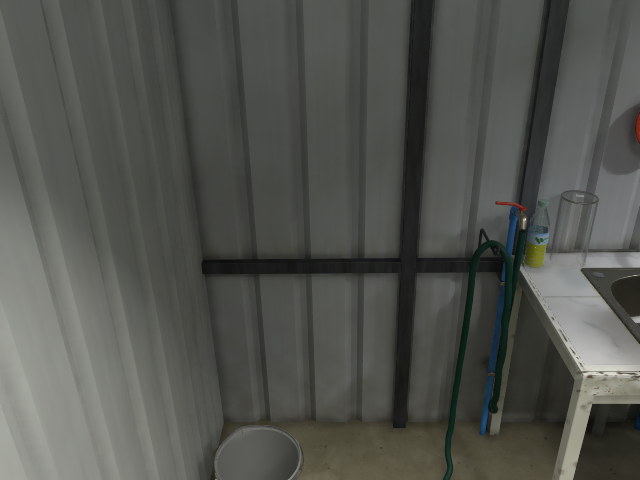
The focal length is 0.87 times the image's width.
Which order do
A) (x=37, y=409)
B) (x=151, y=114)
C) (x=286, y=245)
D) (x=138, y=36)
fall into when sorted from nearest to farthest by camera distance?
(x=37, y=409)
(x=138, y=36)
(x=151, y=114)
(x=286, y=245)

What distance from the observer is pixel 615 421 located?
225.1 cm

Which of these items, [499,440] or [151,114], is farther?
[499,440]

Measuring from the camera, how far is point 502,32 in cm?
160.8

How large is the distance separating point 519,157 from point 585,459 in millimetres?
1183

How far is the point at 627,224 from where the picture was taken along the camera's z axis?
1884 mm

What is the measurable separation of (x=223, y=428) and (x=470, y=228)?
1.262 m

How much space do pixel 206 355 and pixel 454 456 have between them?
1006 millimetres

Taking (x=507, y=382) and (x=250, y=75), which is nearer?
(x=250, y=75)

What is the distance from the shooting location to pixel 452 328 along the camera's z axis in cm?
208.9

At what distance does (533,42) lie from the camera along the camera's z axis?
5.308ft

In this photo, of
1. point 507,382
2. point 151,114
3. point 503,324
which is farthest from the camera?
point 507,382

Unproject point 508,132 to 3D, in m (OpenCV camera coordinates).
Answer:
(0.585, -0.334, 1.737)

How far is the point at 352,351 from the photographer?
7.041 feet

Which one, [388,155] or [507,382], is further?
[507,382]

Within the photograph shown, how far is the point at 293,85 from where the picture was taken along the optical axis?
1.704m

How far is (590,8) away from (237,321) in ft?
4.973

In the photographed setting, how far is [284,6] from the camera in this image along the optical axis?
159.9 cm

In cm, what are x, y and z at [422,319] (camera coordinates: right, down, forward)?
(37.6, 29.2, 205.2)

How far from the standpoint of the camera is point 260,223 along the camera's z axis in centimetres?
189.3

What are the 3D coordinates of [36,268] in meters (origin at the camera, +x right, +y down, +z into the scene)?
(-0.442, 0.044, 0.872)

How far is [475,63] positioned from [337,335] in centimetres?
105.8

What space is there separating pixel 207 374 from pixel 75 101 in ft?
4.067
